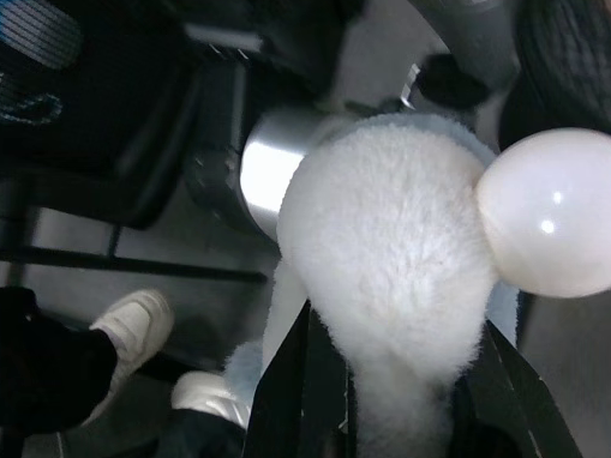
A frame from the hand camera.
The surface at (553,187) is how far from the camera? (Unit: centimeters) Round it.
6 centimeters
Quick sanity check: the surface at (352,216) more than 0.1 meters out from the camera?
no
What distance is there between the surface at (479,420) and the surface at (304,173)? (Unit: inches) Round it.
2 inches
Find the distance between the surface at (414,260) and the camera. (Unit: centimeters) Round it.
6 centimeters
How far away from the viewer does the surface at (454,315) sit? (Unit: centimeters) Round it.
6 centimeters
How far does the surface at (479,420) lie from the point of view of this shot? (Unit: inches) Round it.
2 inches
